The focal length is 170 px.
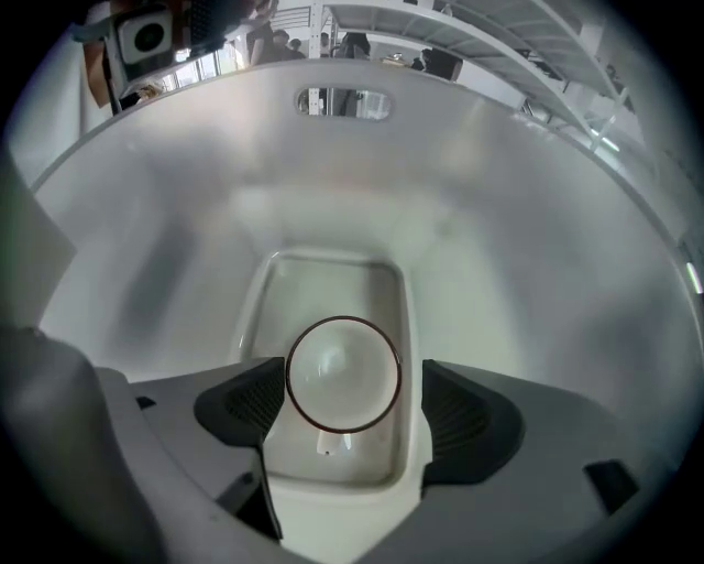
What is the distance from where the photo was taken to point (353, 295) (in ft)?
0.768

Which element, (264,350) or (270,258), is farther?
(270,258)

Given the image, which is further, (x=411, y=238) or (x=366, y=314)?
(x=411, y=238)

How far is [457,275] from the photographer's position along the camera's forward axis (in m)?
0.270

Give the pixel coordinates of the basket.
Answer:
[529,255]

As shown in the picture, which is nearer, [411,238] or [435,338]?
[435,338]

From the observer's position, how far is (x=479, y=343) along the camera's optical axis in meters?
0.218

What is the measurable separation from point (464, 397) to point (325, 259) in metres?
0.239

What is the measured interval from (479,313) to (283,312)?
0.310 meters

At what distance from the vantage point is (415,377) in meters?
0.183

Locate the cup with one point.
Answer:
(343, 372)

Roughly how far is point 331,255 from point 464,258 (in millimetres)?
244

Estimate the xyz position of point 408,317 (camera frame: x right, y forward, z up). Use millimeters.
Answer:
(78, 221, -50)

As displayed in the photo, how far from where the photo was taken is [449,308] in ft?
0.806

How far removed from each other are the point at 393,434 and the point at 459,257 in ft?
0.991

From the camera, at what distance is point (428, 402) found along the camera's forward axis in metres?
0.070

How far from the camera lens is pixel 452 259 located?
27.9 centimetres

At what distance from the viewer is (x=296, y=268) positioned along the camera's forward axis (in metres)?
0.245

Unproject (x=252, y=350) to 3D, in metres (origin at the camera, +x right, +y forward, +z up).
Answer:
(-0.127, 0.183, -0.088)
